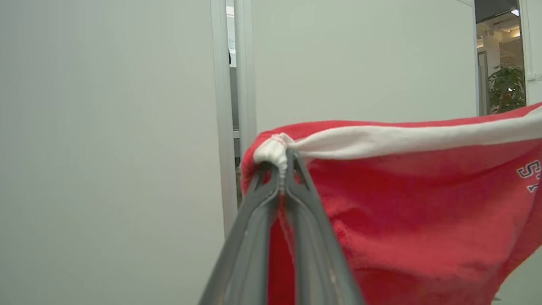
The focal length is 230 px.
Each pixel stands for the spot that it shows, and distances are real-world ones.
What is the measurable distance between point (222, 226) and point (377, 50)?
2.034 feet

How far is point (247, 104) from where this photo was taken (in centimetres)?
49.6

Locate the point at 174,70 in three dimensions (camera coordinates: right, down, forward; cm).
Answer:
(-18.1, -15.5, 42.9)

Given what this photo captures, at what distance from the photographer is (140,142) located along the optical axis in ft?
1.36

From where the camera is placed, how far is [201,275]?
465 millimetres

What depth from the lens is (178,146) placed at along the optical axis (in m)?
0.44

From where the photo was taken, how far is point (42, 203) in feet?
1.18

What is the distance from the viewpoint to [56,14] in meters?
0.35

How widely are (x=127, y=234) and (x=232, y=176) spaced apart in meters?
0.21

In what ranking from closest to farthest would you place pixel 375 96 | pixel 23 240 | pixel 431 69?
pixel 23 240 < pixel 375 96 < pixel 431 69

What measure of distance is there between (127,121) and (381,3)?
28.68 inches

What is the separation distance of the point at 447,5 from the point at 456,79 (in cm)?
26.6

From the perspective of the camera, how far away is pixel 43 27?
34.4 cm

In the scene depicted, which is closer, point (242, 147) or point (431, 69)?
point (242, 147)

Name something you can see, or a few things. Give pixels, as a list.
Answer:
- white waistband (397, 139)
- potted plant (506, 87)

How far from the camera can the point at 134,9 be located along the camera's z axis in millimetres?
396

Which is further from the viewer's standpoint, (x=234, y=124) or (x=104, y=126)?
(x=234, y=124)

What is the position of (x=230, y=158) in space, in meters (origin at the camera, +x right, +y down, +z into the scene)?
(-0.084, 0.013, 0.480)
